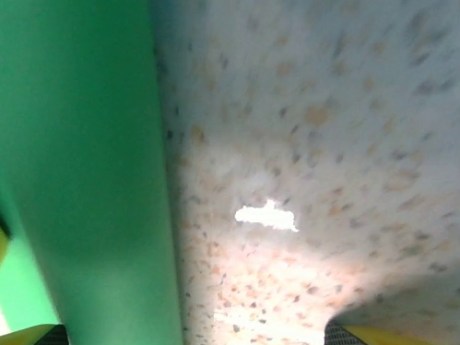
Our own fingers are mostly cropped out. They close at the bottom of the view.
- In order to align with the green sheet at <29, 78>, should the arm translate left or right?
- left
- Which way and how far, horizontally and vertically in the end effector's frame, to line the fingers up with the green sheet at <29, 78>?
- left by 0.034 m, up by 0.064 m
